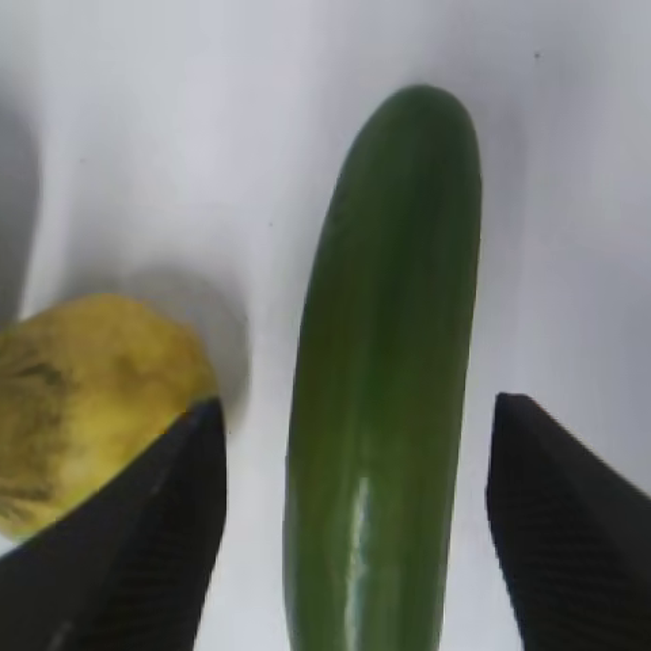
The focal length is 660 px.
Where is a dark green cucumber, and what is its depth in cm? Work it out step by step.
Position in the image: (384, 339)
Edges: (297, 362), (463, 379)
Span in pixels = √((463 − 297)² + (379 − 362)²) = 167 px
Physical span ≈ 4.6 cm
Distance from the camera = focal length × physical span ÷ span in pixels = 660 × 4.6 ÷ 167 = 18.2 cm
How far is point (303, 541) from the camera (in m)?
0.17
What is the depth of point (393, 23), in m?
0.21
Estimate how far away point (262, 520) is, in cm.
21.4
